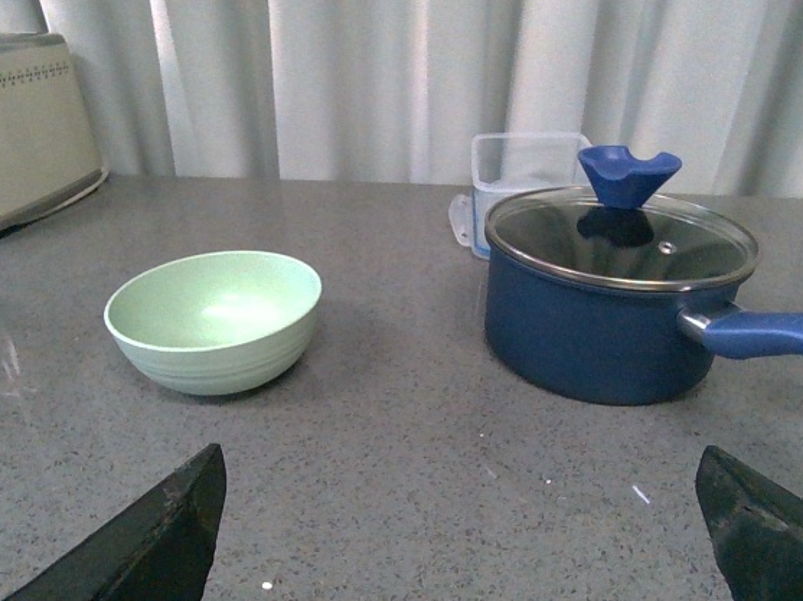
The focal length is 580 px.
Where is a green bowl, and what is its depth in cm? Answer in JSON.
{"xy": [215, 323], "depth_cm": 42.9}
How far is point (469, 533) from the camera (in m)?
0.279
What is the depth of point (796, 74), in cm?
69.5
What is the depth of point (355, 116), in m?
0.760
